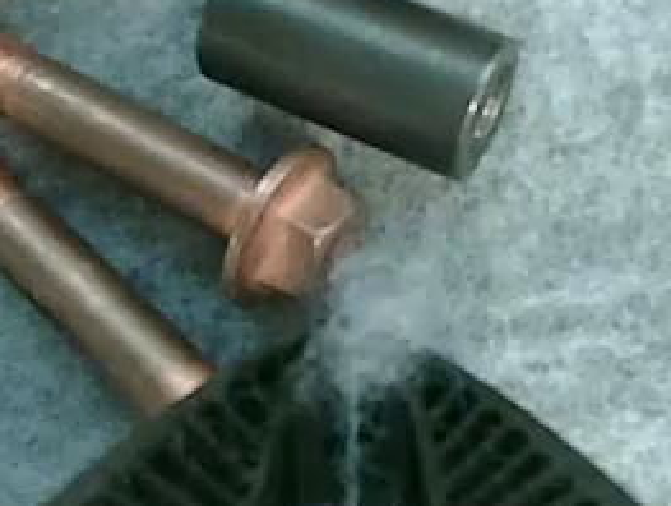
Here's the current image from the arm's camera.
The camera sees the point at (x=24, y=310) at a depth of 15 cm.
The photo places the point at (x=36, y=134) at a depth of 15 cm.
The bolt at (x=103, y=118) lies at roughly 14 cm from the camera.
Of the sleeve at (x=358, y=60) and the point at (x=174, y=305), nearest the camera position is the sleeve at (x=358, y=60).
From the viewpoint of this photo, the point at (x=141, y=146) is 14 cm away.
